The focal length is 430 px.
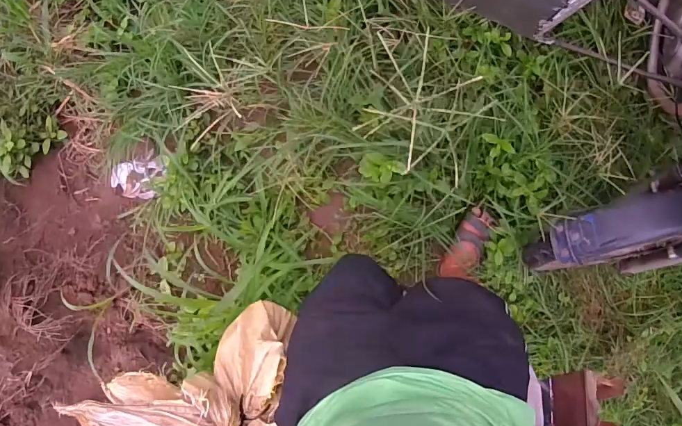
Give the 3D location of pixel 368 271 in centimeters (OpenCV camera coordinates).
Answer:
(5.4, 11.3, 82.6)

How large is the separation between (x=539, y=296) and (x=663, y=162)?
548 mm

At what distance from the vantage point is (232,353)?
789 mm

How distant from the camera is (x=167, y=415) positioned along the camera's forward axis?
0.592m

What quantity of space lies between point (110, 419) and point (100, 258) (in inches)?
37.84

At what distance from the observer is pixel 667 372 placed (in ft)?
3.435

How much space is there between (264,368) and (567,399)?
550 millimetres

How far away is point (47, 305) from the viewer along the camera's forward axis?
1.225 m

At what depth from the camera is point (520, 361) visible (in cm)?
61.4

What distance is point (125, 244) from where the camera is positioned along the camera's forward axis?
1.389 meters

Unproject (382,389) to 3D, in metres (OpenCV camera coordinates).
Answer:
(0.054, 0.227, 0.517)

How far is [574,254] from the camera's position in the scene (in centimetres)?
79.2

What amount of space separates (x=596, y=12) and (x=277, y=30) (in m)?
0.896

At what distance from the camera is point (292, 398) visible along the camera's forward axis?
23.52 inches

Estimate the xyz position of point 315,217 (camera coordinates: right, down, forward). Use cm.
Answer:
(-7.9, 1.4, 132.8)

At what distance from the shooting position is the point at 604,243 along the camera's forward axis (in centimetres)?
73.5

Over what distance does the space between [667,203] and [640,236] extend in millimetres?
96

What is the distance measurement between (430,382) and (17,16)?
174.2 cm
